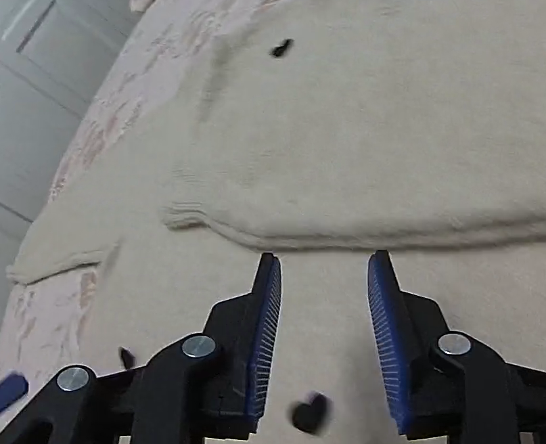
Operator: Report the depth value at the spot at pixel [508, 5]. Report lengths in mm.
Robot: 179
Operator: How far is the spot at pixel [55, 164] from where the picture was taken in mm?
Robot: 1256
Operator: Give me the range from the camera to the spot at pixel [37, 205]. Report lengths in mm.
Robot: 1201
Operator: Estimate how far the spot at pixel [508, 5] lies from the spot at pixel [466, 387] in the physical scene. Report lengths in mm.
Robot: 206
